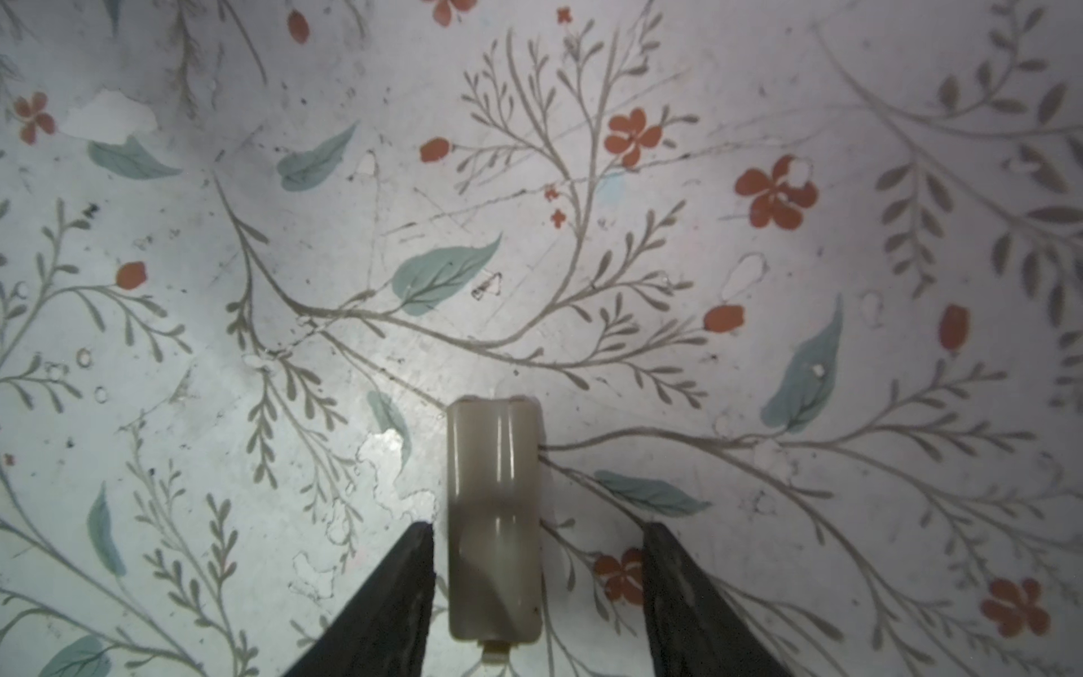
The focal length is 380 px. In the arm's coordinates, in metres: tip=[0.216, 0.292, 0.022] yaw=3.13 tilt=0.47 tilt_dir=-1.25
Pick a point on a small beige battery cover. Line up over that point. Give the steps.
Small beige battery cover: pixel (494, 532)
Spot straight below the gripper: (533, 544)
Offset right in the picture: about -0.009 m
Offset up in the picture: about 0.004 m
Picture right, in the arm's axes = (cos(yaw), sin(yaw)) = (cos(3.13), sin(3.13)) = (-1.000, 0.012)
Picture up, in the arm's axes = (-sin(yaw), cos(yaw)) = (-0.012, -1.000)
Move = offset right * picture right + offset up * picture up = -0.009 * (-1.000, 0.012) + 0.004 * (-0.012, -1.000) = (0.009, -0.004) m
Target = tip + move = (0.216, 0.292) + (0.009, -0.004) = (0.225, 0.288) m
Distance to move = sqrt(0.009^2 + (-0.004)^2) = 0.010 m
Lined up to begin with (within 0.02 m)? 0.010 < 0.02, so yes
